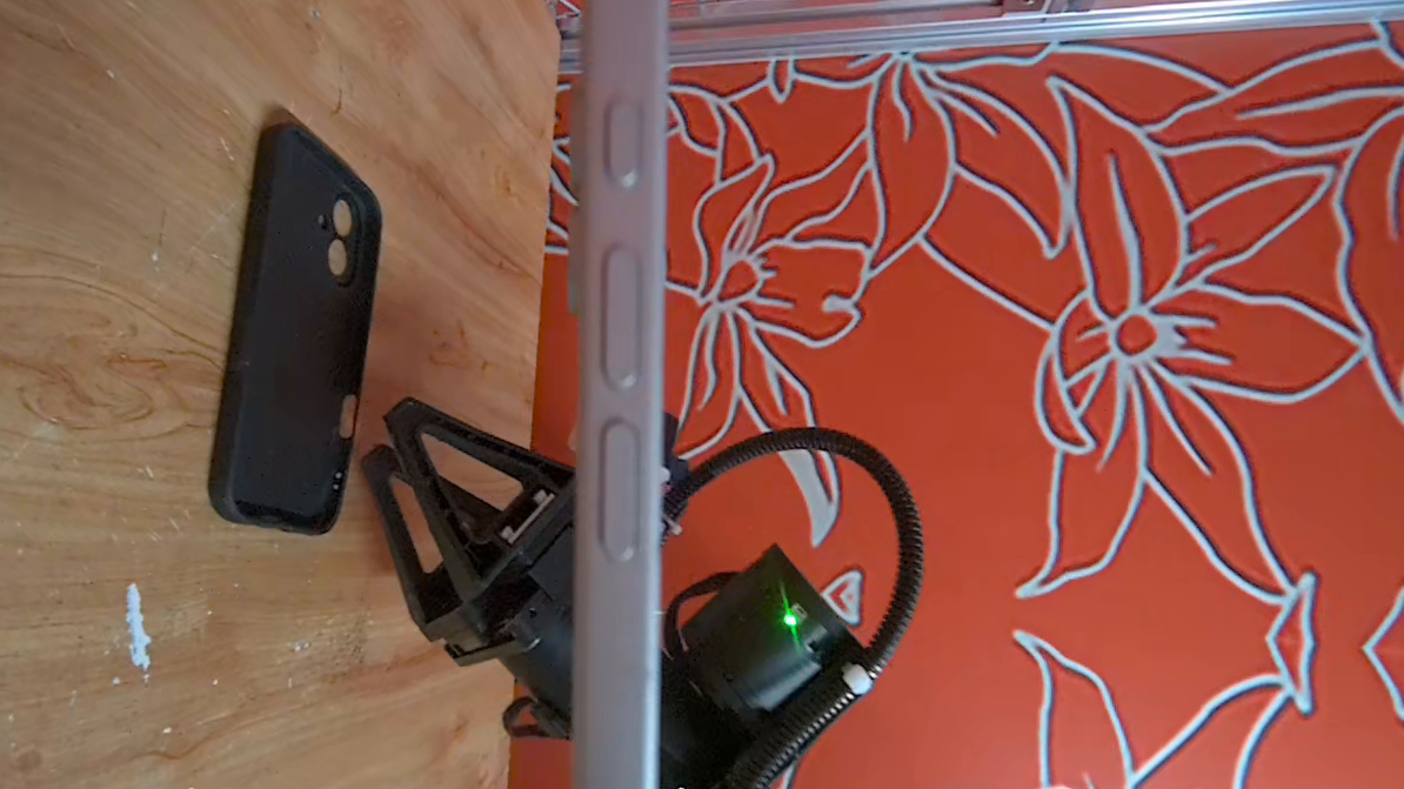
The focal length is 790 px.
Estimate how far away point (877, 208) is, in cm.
65.1
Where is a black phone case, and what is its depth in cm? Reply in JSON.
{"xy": [305, 313], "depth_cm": 33.4}
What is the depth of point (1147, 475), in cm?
59.0
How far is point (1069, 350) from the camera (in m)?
0.609
